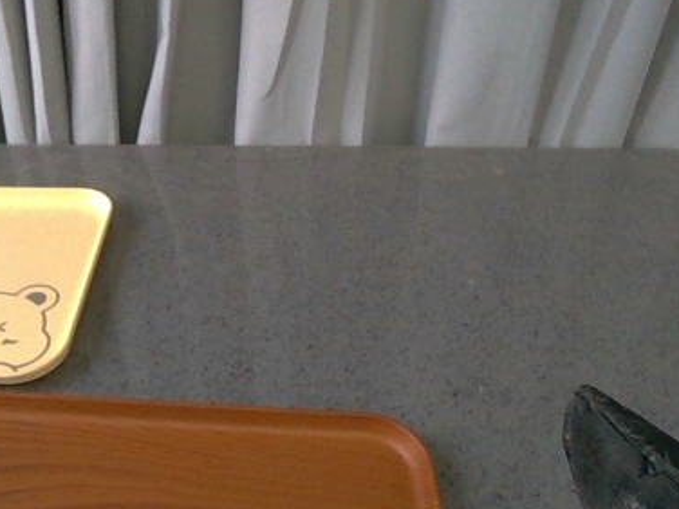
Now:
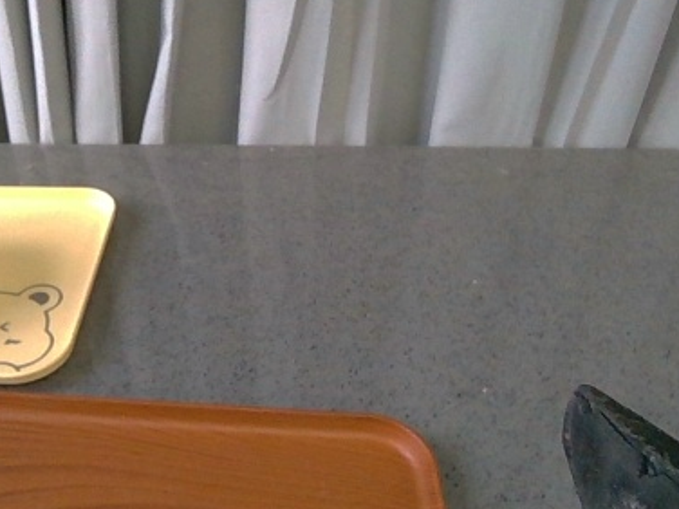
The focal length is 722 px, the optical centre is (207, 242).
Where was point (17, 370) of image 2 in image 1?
[14, 370]
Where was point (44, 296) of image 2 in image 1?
[41, 297]
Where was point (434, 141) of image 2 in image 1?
[430, 141]
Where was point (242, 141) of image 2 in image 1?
[239, 142]
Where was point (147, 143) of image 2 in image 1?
[144, 143]
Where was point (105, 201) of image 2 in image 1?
[102, 201]
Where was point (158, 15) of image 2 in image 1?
[154, 15]
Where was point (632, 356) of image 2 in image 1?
[627, 355]
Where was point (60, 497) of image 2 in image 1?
[57, 496]
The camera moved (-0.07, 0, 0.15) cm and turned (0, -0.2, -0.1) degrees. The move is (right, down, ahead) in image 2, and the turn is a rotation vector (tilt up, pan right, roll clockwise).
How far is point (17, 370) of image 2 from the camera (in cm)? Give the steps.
Match in image 1: (14, 370)
Lens distortion: small
Corrected for the turn = (14, 370) rotated by (0, 0.2, 0.1) degrees = (16, 370)
Shift in x = 16 - 17 = -1 px, too small to triangulate
Estimated depth ≈ 44.7 cm
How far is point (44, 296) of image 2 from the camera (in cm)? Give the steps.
Match in image 1: (41, 297)
Lens distortion: small
Corrected for the turn = (41, 297) rotated by (0, 0.2, 0.1) degrees = (44, 297)
Shift in y = 297 - 296 = 1 px, too small to triangulate
Estimated depth ≈ 51.0 cm
